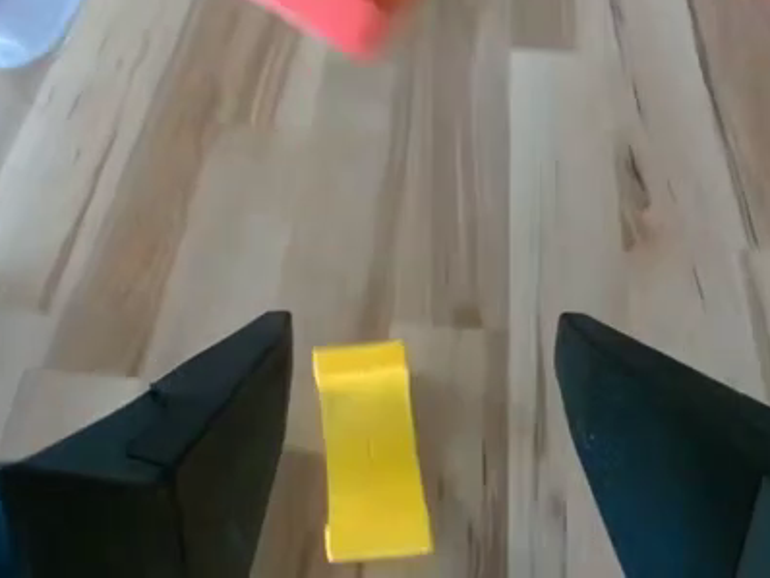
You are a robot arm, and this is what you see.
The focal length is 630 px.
how far to the yellow arch at (372, 449) from gripper tips in each direction
Use centimeters. Return JSON. Positive means right and up and forward.
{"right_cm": -1, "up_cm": -8, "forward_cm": 7}
